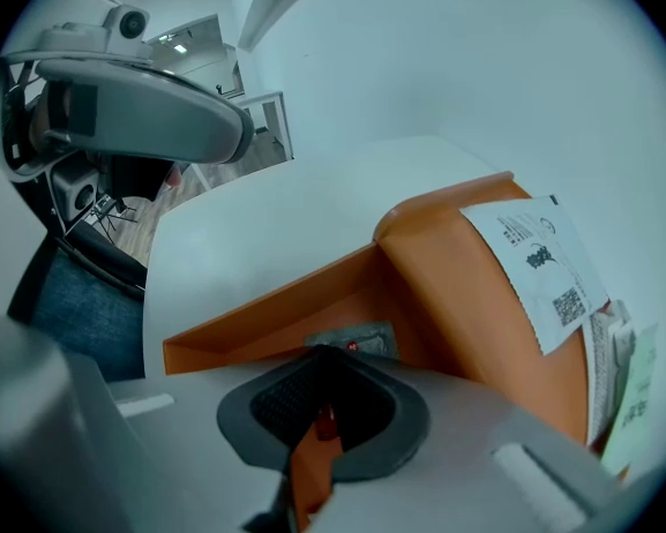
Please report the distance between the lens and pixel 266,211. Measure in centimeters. 19.6
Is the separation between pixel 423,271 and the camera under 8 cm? yes
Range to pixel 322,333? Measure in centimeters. 11.5
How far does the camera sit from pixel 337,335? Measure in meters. 0.113
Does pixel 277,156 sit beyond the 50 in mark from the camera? yes
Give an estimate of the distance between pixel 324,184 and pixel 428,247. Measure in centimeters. 18.8
